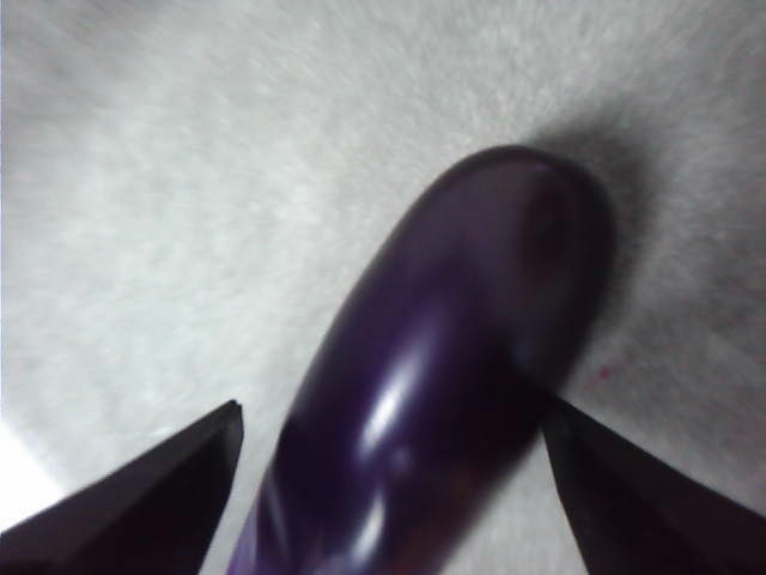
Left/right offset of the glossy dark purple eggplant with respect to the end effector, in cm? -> 0.8 right
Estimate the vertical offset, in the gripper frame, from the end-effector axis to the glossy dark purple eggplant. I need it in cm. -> 2.1 up
